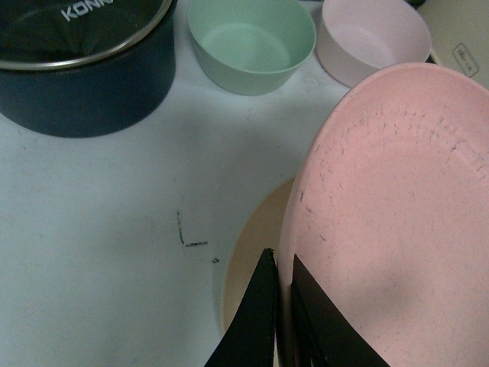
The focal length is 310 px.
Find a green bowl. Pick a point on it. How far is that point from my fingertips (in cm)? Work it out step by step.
Where the fingertips would meet: at (271, 252), depth: about 10.2 cm
Green bowl: at (253, 42), depth: about 32.1 cm
Forward = object depth - fingertip depth = 32.1 - 10.2 = 21.9 cm
Right of the fingertips: about 0.0 cm
Down from the fingertips: about -17.5 cm
Distance = sqrt(forward^2 + right^2 + down^2) = sqrt(21.9^2 + 0.0^2 + (-17.5)^2) = 28.0 cm
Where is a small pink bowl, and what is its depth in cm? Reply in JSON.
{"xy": [370, 34], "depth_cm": 35.4}
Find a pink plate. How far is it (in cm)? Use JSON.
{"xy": [397, 199], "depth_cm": 15.1}
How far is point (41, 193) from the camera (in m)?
0.229
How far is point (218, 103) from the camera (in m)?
0.290
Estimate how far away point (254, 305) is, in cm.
7.4
